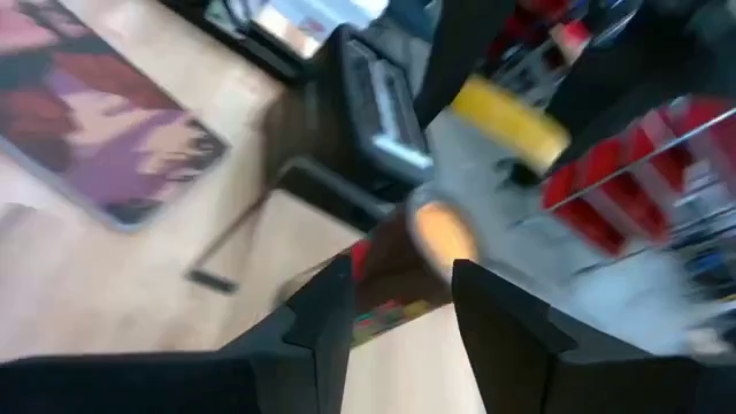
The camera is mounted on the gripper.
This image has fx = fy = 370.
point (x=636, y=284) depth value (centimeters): 417.8
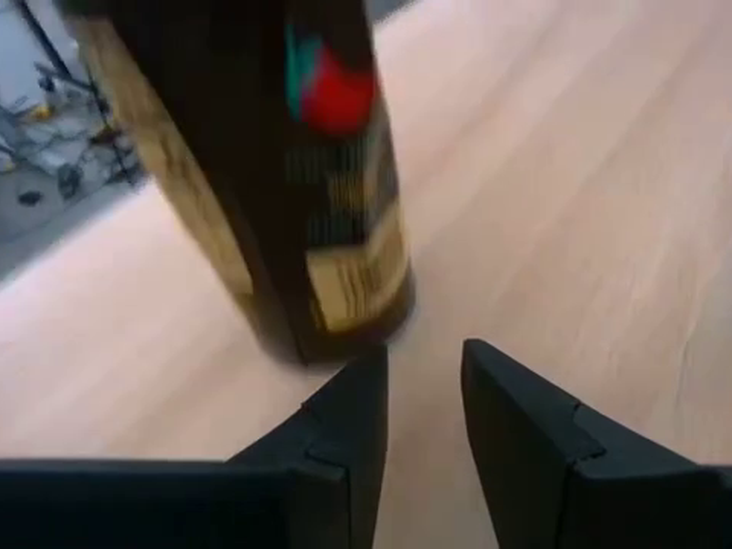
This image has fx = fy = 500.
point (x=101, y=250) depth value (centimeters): 18.0
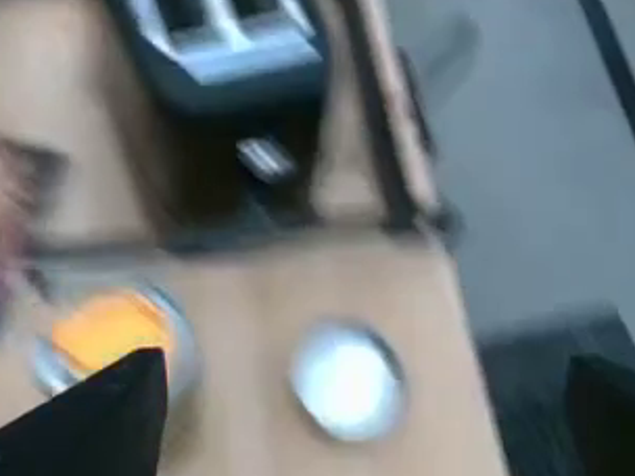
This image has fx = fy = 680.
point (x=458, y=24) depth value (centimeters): 170.0
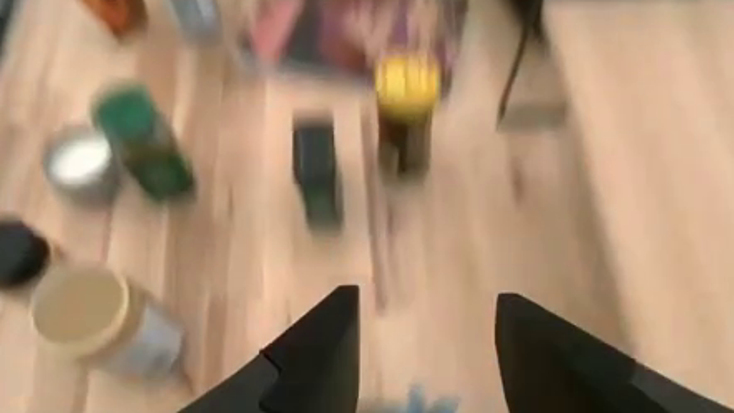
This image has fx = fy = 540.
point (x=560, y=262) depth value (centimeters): 44.4
